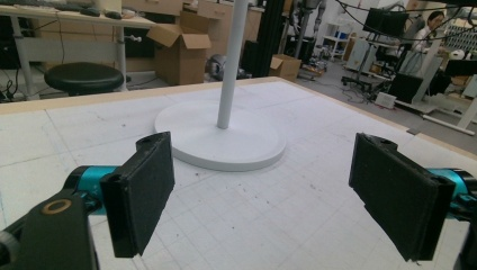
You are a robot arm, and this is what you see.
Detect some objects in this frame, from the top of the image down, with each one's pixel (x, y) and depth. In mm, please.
black monitor: [378, 21]; 3065 mm
cardboard box: [180, 50]; 2185 mm
white desk: [29, 51]; 1527 mm
cardboard box: [282, 65]; 2694 mm
black round stool: [81, 78]; 1067 mm
white round base stand: [250, 142]; 366 mm
white desk: [300, 210]; 271 mm

